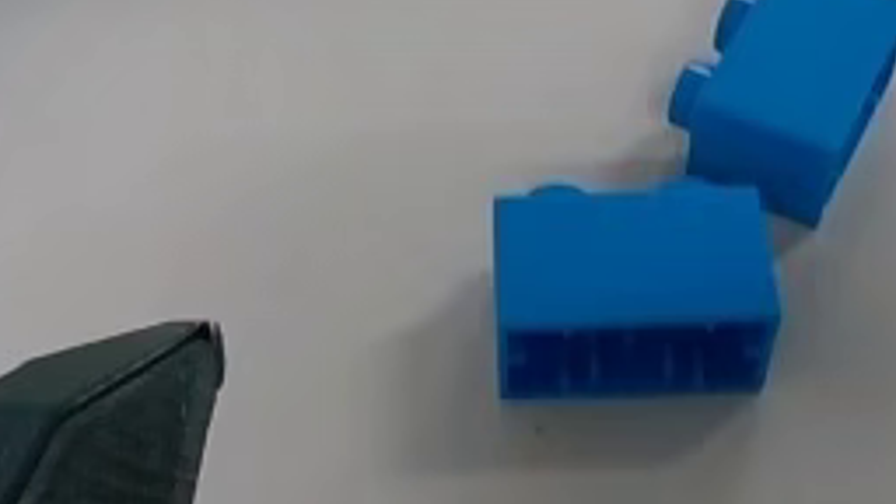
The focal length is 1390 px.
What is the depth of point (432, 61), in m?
0.197
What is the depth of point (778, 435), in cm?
16.2
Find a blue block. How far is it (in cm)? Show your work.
Location: (635, 295)
Endpoints: (499, 294), (775, 286)
Span in pixels = √((775 - 499)² + (294 - 286)²) = 276 px
Actual span ≈ 3.1 cm
Distance = focal length × actual span / span in pixels = 1390 × 3.1 / 276 = 15.6 cm
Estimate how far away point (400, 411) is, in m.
0.162
